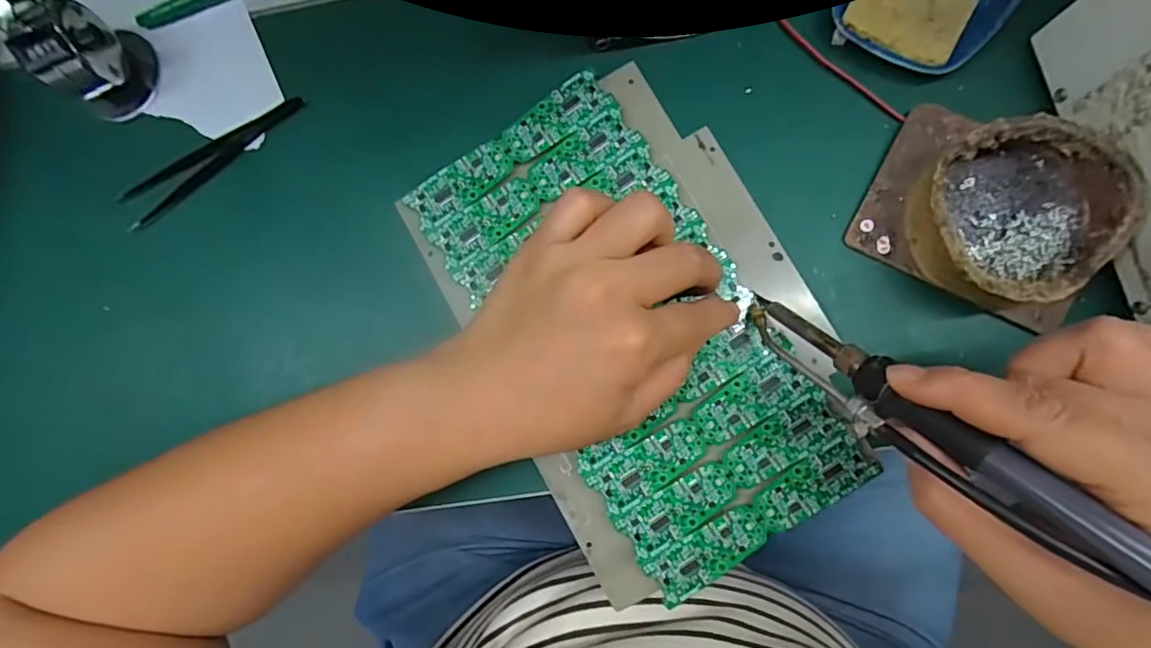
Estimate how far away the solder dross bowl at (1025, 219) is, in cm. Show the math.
Edges: (929, 204), (1145, 204)
Physical size across the view ~ 10.3 cm
Size in pixels = 1145 - 929 = 216 px
Focal length ~ 540 px
Depth = focal length * physical size / size in pixels = 540 * 10.3 / 216 = 25.8 cm
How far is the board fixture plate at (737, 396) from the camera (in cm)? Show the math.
Edges: (520, 116), (766, 541)
Physical size across the view ~ 25.8 cm
Size in pixels = sqrt((766 - 520)**2 + (541 - 116)**2) = 491 px
Depth = focal length * physical size / size in pixels = 540 * 25.8 / 491 = 28.4 cm
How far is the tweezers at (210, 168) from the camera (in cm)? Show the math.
Edges: (129, 199), (291, 97)
Physical size across the view ~ 11.2 cm
Size in pixels = sqrt((291 - 129)**2 + (199 - 97)**2) = 191 px
Depth = focal length * physical size / size in pixels = 540 * 11.2 / 191 = 31.7 cm
